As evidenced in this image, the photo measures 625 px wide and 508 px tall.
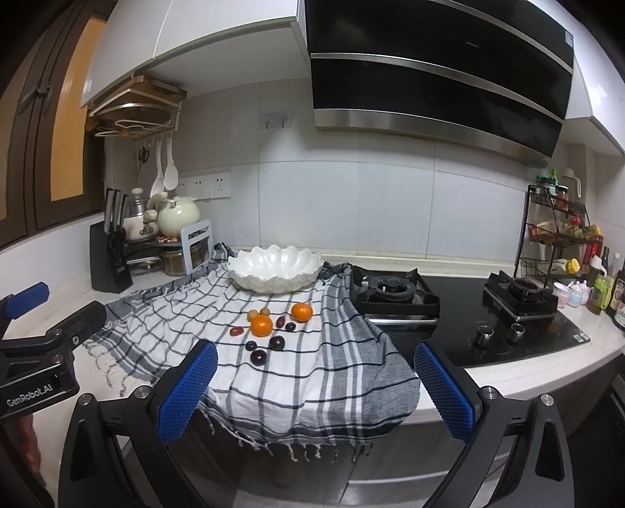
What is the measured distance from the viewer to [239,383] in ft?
1.072

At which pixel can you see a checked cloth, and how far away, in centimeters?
(297, 375), 35.6 centimeters

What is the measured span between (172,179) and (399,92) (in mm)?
759

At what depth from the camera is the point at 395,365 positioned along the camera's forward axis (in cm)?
34.6

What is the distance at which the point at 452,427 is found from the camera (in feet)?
0.225

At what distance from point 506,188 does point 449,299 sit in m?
0.519

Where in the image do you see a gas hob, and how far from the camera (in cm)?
(395,291), 56.9 cm

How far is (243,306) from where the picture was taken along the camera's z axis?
56.2 cm

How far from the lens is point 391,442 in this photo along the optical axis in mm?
319

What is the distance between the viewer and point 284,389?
327 millimetres

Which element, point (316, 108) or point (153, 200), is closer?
point (316, 108)

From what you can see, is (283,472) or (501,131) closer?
(283,472)

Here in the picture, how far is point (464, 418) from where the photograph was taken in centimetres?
6.2

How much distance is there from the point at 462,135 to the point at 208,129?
85.2 centimetres

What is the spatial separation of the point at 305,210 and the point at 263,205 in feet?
0.489

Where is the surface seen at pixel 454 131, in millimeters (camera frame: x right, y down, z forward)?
(405, -402, 536)

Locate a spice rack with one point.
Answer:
(559, 231)

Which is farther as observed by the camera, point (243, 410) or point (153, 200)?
point (153, 200)

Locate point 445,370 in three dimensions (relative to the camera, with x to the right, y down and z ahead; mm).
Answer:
(56, 44, 86)

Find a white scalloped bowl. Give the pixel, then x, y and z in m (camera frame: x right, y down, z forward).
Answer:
[275, 268], at (-0.130, -0.001, 0.776)

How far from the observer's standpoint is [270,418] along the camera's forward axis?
0.304m
